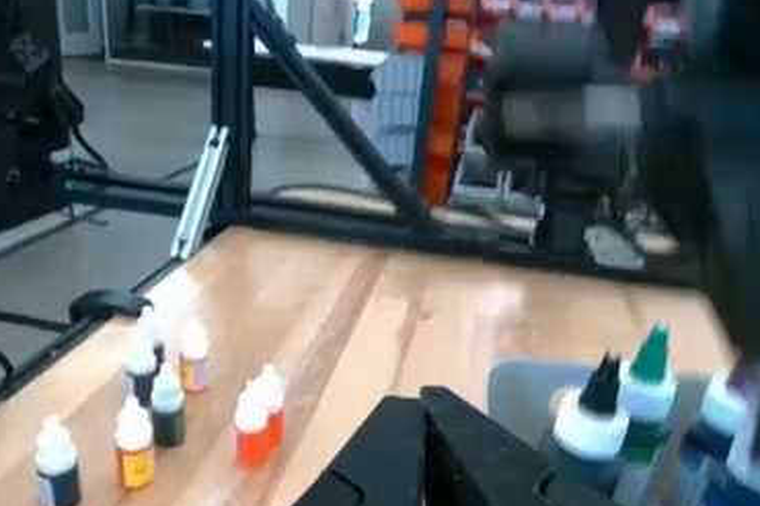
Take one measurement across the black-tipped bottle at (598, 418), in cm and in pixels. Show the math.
True span ≈ 2.7 cm
Opposite edges: (561, 401), (624, 431)
Span in pixels = √((624 - 561)² + (431 - 401)²) = 70 px
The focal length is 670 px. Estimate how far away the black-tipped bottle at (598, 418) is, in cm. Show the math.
Depth = focal length × true span / span in pixels = 670 × 2.7 / 70 = 25.8 cm
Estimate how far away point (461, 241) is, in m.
0.691
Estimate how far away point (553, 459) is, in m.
0.276
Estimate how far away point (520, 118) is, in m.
0.214
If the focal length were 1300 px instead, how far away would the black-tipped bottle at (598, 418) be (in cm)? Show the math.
Depth = focal length × true span / span in pixels = 1300 × 2.7 / 70 = 50.1 cm
